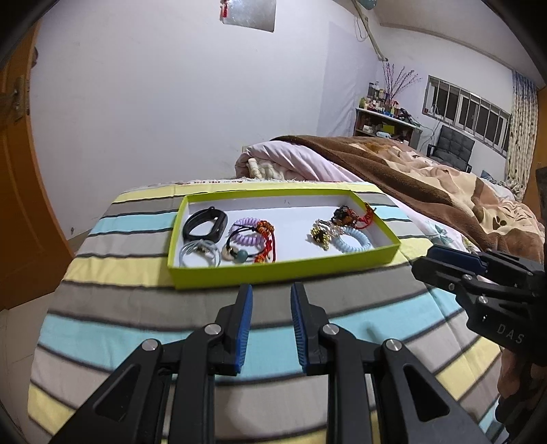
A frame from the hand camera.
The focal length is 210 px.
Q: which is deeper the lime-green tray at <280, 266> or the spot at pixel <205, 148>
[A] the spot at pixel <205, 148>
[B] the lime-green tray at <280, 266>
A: A
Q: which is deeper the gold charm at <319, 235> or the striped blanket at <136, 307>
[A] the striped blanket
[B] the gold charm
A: B
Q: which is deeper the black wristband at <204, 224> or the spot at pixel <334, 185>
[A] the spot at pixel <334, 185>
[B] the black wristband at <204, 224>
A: A
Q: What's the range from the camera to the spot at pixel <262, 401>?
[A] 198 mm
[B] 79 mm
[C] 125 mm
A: C
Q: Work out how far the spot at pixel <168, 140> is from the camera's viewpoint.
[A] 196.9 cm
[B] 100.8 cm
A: B
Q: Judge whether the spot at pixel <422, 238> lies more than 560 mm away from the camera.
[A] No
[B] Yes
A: A
